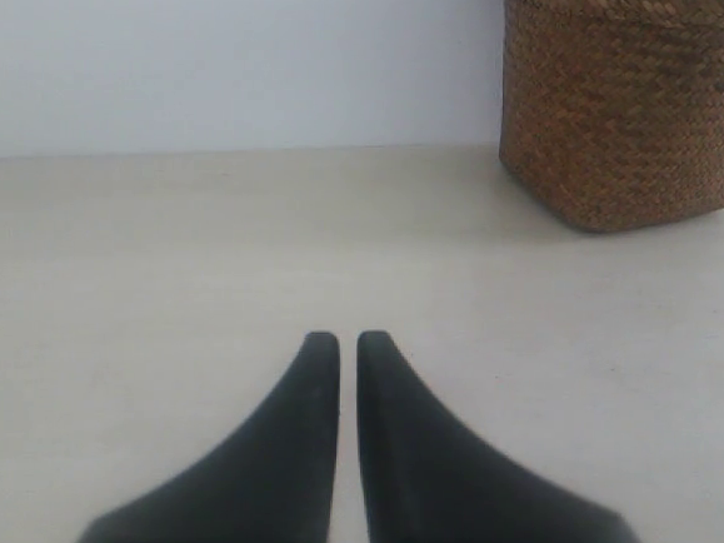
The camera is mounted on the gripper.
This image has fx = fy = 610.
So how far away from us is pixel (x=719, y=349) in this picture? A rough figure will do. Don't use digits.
forty-one centimetres
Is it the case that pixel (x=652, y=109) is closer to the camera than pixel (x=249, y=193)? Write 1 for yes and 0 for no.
1
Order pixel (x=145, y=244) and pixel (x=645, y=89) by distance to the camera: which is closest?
pixel (x=645, y=89)
